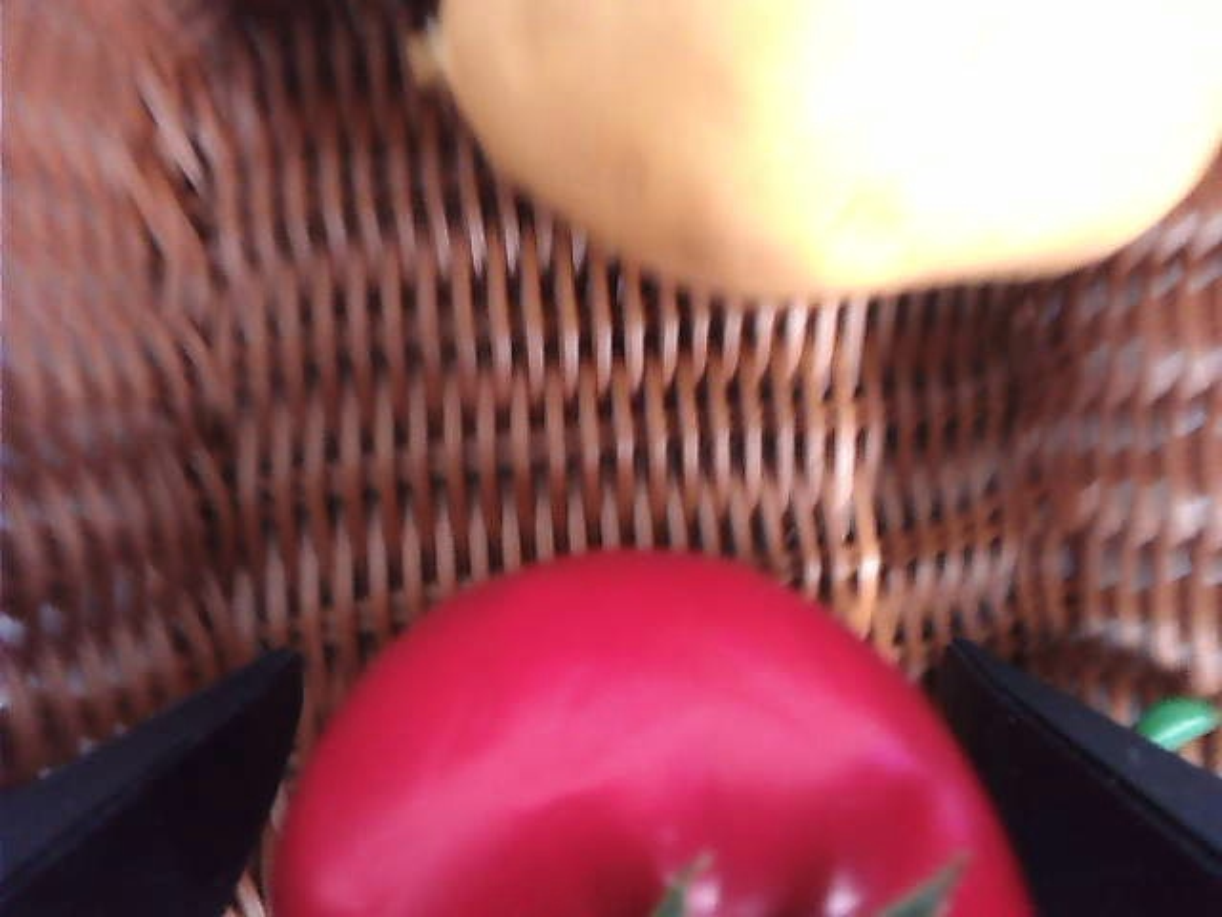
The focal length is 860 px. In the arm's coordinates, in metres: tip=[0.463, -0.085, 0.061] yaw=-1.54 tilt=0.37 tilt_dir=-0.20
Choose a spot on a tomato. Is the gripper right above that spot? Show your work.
Tomato: pixel (600, 725)
Spot straight below the gripper: (632, 667)
Offset right in the picture ≈ -0.007 m
Offset up in the picture ≈ 0.005 m, ignoring height (the point only appears below the landing spot because of the viewpoint)
Picture right, in the arm's axes = (cos(yaw), sin(yaw)) = (cos(-1.54), sin(-1.54)) = (0.031, -1.000)
Picture up, in the arm's axes = (-sin(yaw), cos(yaw)) = (1.000, 0.031)
Move = offset right · picture right + offset up · picture up = -0.007 · (0.031, -1.000) + 0.005 · (1.000, 0.031) = (0.005, 0.007) m
New position = tip + move = (0.463, -0.085) + (0.005, 0.007) = (0.468, -0.078) m
Distance to move = √(0.005² + 0.007²) = 0.009 m
Lined up (within 0.02 m)? 0.009 < 0.02, so yes
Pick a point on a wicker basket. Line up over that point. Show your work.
Wicker basket: pixel (325, 383)
Spot straight below the gripper: (632, 667)
Offset right in the picture ≈ -0.047 m
Offset up in the picture ≈ 0.042 m
Picture right, in the arm's axes = (cos(yaw), sin(yaw)) = (cos(-1.54), sin(-1.54)) = (0.031, -1.000)
Picture up, in the arm's axes = (-sin(yaw), cos(yaw)) = (1.000, 0.031)
Move = offset right · picture right + offset up · picture up = -0.047 · (0.031, -1.000) + 0.042 · (1.000, 0.031) = (0.041, 0.048) m
New position = tip + move = (0.463, -0.085) + (0.041, 0.048) = (0.504, -0.037) m
Distance to move = √(0.041² + 0.048²) = 0.063 m
Lined up already (within 0.02 m)? 0.063 ≥ 0.02, so no
